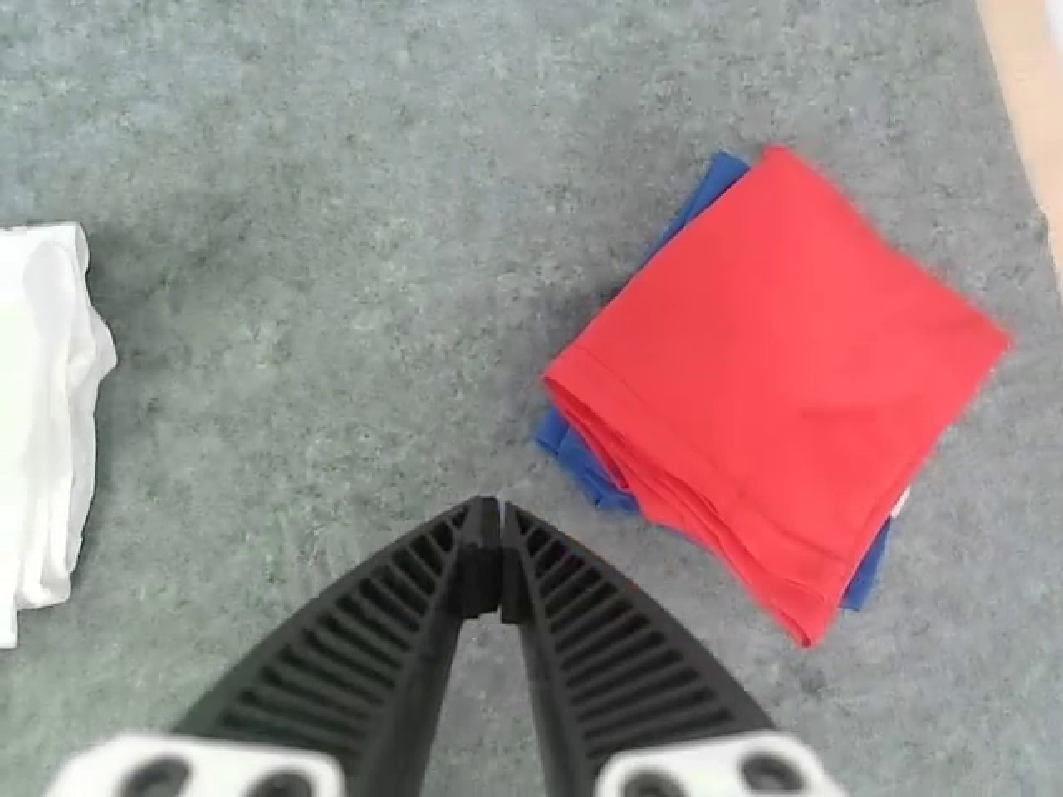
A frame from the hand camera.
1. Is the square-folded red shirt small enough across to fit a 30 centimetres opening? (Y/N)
Y.
